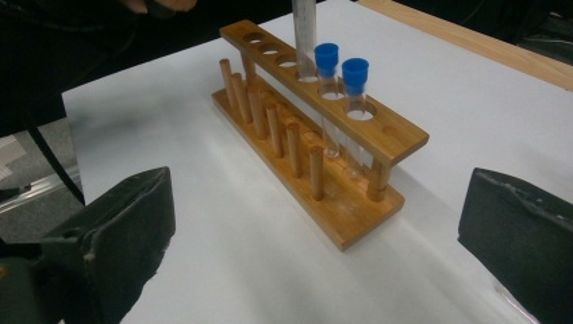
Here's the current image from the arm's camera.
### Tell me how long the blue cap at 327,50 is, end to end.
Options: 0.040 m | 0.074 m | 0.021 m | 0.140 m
0.021 m

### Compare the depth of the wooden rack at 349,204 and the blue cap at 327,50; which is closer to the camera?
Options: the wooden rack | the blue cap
the blue cap

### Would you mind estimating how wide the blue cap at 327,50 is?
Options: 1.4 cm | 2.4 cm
1.4 cm

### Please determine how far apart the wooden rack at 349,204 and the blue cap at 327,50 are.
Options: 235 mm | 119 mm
119 mm

